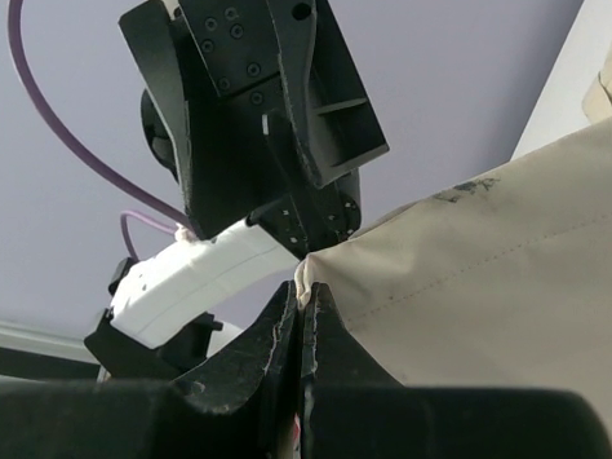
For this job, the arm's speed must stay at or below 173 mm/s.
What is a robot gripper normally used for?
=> Grasping and holding objects
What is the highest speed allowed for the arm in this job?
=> 173 mm/s
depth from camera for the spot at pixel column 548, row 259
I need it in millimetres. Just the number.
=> 179
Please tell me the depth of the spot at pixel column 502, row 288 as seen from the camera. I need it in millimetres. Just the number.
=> 177
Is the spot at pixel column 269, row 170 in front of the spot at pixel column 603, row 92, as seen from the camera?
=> yes
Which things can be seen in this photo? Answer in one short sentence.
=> There is a black and white robot arm, a purple cable, black gripper fingers, a beige cloth and a plain pale wall.
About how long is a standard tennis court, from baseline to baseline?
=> About 23.8 metres (78 feet)
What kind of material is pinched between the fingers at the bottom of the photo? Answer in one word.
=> Fabric
